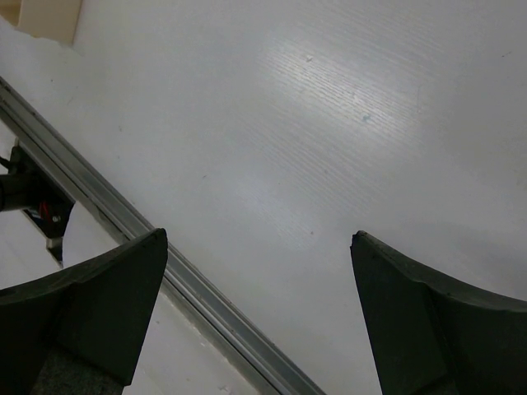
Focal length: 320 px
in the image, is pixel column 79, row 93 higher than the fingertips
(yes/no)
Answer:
yes
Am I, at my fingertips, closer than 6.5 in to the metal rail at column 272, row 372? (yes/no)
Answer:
no
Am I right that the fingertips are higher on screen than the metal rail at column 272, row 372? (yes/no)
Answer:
yes
